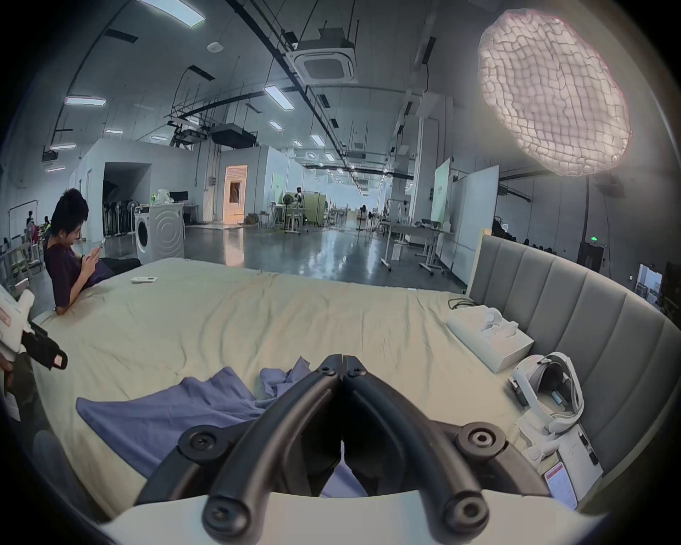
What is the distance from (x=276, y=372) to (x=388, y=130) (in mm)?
8239

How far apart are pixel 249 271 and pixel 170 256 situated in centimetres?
216.5

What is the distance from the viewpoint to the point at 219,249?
3.463m

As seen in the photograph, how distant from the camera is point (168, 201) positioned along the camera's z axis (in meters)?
2.071

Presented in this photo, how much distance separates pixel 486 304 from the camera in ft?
2.577

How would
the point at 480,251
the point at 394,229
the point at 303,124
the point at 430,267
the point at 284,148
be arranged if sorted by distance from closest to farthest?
the point at 480,251 < the point at 394,229 < the point at 430,267 < the point at 303,124 < the point at 284,148

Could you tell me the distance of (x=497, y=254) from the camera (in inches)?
29.09

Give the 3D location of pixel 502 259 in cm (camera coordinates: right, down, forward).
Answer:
(71.3, -6.0, 70.2)

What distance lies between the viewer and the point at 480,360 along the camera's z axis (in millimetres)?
481

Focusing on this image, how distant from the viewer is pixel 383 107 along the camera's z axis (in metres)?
5.202

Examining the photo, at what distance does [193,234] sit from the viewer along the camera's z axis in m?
4.542

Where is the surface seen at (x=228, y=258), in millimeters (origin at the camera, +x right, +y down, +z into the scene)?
(-1842, -241, 3011)

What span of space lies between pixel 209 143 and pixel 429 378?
8619mm

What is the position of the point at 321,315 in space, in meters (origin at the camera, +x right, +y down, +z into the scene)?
(-0.063, 0.148, 0.678)

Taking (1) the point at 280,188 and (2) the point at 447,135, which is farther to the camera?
(1) the point at 280,188

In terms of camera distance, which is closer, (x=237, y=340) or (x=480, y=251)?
(x=237, y=340)

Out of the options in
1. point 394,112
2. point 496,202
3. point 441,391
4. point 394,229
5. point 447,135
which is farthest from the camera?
point 394,112

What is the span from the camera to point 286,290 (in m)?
0.851

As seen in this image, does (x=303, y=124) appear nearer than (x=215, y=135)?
No

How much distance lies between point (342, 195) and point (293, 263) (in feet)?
15.353

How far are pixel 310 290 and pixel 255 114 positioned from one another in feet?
25.278

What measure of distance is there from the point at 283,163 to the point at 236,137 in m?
2.064

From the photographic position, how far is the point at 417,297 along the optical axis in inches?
36.10
